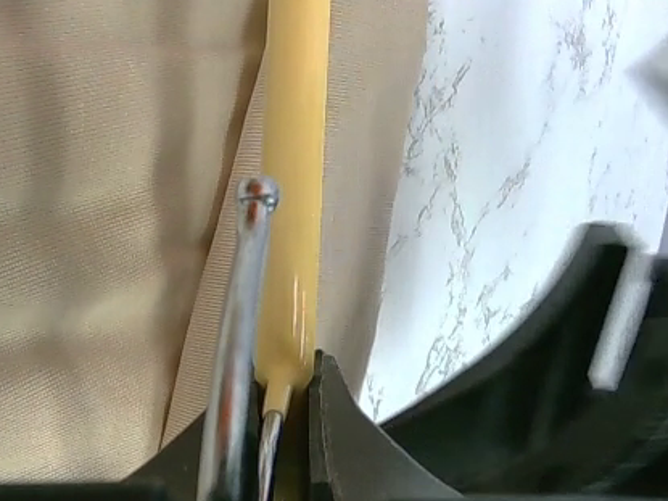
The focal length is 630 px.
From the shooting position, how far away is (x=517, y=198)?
0.376m

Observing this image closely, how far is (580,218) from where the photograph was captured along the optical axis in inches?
17.89

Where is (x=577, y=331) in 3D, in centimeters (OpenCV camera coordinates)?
(7.0, 2.3, 18.5)

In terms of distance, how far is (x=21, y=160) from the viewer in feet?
0.529

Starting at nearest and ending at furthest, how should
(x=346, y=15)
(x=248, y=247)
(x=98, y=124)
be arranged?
1. (x=248, y=247)
2. (x=98, y=124)
3. (x=346, y=15)

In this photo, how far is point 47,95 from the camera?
6.44 inches

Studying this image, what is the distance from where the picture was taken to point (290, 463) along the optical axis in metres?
0.112

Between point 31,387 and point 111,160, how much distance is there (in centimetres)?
7.0

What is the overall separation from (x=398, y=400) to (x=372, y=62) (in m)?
0.172

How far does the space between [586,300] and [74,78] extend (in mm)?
155

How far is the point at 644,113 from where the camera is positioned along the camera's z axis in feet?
1.657

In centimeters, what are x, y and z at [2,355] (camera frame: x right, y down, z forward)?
(-9.2, 2.9, 16.6)

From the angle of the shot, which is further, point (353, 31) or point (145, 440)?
point (353, 31)

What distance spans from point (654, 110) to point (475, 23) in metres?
0.282

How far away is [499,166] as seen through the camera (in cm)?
35.1

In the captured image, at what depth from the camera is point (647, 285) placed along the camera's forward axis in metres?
0.174

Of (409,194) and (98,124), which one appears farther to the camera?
(409,194)

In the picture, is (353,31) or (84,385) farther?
(353,31)

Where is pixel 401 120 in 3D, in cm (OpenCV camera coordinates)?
(2.6, -5.0, 25.1)

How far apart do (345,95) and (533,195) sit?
0.206m

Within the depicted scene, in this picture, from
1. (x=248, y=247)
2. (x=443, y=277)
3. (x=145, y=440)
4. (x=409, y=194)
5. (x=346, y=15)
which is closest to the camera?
(x=248, y=247)

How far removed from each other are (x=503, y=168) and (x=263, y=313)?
0.873ft

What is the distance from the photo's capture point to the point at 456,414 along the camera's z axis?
0.195 metres
